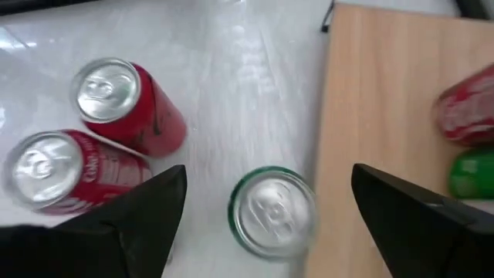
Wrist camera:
If the frame were rotated by one half-turn, where would the green Sprite can seen at <272, 205> sit relative to the red can seen at <465, 103>, left or right?
right
After a horizontal flip of the image, would the green Sprite can seen at <272, 205> sit on the left side of the red can seen at <465, 103>?
no
